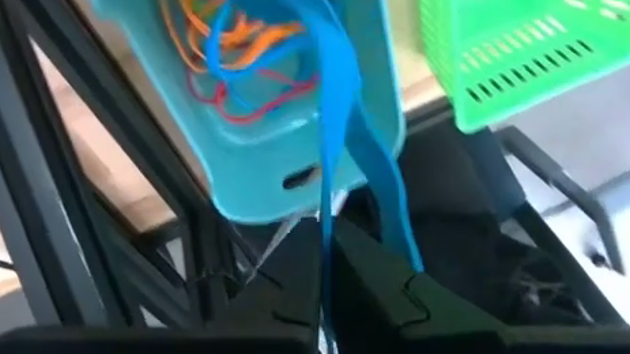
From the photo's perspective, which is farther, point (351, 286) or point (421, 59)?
point (421, 59)

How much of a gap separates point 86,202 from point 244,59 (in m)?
0.12

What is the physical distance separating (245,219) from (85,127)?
103mm

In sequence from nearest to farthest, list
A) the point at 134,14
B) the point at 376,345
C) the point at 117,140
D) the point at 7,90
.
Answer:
the point at 376,345 → the point at 7,90 → the point at 134,14 → the point at 117,140

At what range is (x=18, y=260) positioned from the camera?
0.378 ft

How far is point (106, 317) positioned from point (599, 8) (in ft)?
0.95

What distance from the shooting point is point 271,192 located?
0.791 feet

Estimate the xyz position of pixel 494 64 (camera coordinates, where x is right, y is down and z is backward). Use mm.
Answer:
(106, -67, -266)

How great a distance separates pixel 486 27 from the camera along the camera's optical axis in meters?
0.28

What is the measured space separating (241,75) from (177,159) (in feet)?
0.21

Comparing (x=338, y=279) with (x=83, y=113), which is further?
(x=83, y=113)

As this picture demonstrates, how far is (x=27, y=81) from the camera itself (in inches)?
4.86

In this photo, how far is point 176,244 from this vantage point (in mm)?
301

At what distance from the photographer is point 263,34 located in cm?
21.6

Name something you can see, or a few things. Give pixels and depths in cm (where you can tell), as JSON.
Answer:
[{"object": "teal bin", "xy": [253, 165], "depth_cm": 24.6}, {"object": "blue rubber band", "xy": [340, 110]}]

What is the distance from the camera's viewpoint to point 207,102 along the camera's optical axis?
0.24 m

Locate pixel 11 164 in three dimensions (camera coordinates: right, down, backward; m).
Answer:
(-0.086, -0.004, -0.118)

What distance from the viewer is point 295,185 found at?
0.25 m
